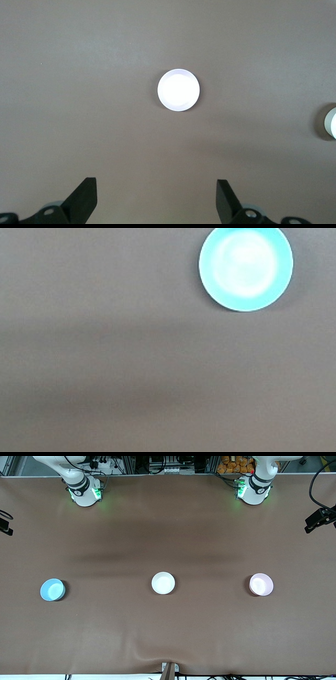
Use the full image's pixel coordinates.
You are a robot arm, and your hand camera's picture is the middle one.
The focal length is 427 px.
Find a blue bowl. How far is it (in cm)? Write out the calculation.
Pixel: (246, 262)
Edges: (202, 281), (290, 246)
Apparent size = sqrt((290 - 202)^2 + (281 - 246)^2) = 95 px
Real size: about 12.3 cm
Depth = focal length * real size / apparent size = 427 * 12.3 / 95 = 55.3 cm
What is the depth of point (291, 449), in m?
0.64
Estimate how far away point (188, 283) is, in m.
0.59
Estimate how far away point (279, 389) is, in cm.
61.8
